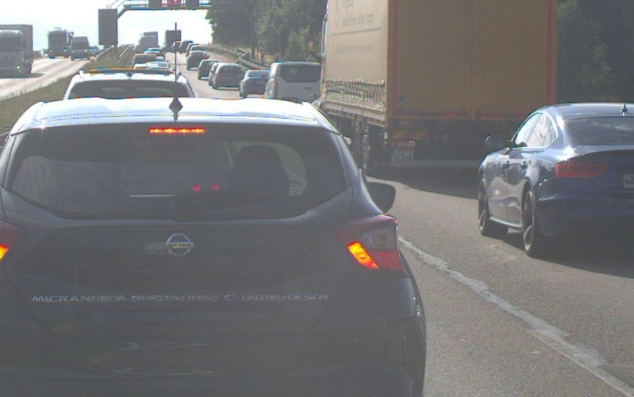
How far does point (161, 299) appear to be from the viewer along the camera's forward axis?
7.56 meters

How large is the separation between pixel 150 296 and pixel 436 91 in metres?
26.4

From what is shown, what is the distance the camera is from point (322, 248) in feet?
24.9

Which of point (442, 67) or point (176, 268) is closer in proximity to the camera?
point (176, 268)

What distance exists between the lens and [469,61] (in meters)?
33.7

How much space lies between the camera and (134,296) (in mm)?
7489

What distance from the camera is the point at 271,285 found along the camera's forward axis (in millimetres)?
7389

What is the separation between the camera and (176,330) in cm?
751

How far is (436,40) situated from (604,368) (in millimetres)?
21477

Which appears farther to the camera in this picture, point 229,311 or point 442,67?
point 442,67

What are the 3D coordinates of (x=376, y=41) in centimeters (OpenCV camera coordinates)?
(101, -261, 3796)

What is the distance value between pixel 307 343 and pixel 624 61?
26.6 m

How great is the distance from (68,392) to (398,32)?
1075 inches

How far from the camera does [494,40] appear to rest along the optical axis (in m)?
33.7

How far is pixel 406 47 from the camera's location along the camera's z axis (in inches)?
1328

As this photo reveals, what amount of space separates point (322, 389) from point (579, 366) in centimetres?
510

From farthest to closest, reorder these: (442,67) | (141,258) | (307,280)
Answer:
(442,67) > (307,280) > (141,258)

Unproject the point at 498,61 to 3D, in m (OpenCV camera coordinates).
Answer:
(2.71, -2.04, 33.73)

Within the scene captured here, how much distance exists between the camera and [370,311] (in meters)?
7.62

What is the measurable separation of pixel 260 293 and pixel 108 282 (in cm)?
64

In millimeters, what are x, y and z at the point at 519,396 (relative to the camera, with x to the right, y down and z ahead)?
(1002, 973, 11256)

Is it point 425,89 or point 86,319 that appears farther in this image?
point 425,89

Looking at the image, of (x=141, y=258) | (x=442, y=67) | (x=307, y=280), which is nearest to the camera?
(x=141, y=258)
